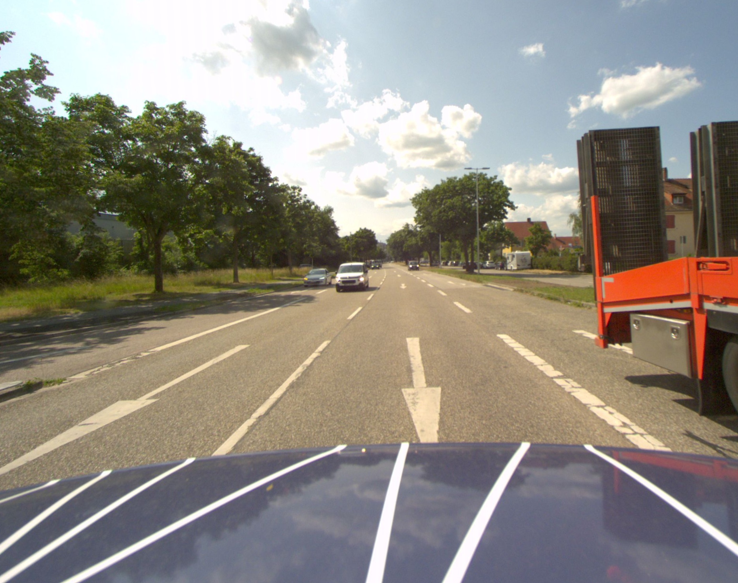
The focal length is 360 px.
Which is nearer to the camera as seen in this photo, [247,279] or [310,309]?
[310,309]

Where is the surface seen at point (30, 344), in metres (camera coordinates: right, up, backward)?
(-8.43, -1.29, -10.12)

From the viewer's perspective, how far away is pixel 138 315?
1480cm

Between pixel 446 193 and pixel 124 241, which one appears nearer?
pixel 446 193

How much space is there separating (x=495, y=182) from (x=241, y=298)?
89.6 feet

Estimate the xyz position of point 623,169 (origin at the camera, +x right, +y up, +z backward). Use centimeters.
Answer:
(322, 153, -407)

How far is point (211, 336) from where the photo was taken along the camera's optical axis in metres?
9.85

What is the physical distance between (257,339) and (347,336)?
2.18m

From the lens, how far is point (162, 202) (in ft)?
69.3

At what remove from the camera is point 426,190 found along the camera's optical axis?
40677 mm

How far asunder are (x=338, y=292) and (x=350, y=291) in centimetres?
74

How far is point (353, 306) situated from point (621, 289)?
1182 centimetres

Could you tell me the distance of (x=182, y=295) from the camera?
2317 centimetres

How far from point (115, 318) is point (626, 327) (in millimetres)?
15661

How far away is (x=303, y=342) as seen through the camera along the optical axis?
8.30 meters

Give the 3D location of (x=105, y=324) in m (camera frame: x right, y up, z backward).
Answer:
(-8.52, -1.01, -12.84)

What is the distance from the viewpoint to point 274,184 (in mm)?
33115

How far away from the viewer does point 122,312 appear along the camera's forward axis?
15.8 metres

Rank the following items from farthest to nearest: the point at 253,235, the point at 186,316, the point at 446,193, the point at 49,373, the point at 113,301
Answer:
the point at 446,193, the point at 253,235, the point at 113,301, the point at 186,316, the point at 49,373

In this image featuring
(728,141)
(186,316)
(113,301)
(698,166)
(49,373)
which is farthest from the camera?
(113,301)

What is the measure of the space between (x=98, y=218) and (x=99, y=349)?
1036 cm

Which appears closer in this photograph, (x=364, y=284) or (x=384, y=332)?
(x=384, y=332)

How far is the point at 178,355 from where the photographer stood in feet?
25.5
